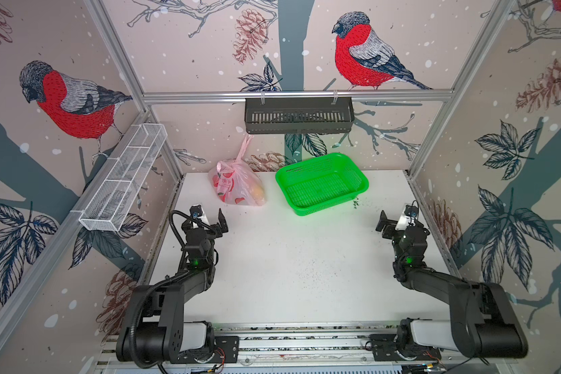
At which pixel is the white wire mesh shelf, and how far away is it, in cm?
(146, 139), 94.7 cm
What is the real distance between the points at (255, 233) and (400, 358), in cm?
66.3
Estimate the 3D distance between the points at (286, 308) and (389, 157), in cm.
87.5
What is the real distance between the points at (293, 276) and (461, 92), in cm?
94.8
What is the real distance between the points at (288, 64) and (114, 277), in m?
0.967
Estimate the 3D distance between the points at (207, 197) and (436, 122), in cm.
108.5
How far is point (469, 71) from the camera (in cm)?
87.5
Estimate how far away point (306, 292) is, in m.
0.864
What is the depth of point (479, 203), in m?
0.831
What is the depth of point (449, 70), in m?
0.913
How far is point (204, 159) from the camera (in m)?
1.236
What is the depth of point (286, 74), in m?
0.936
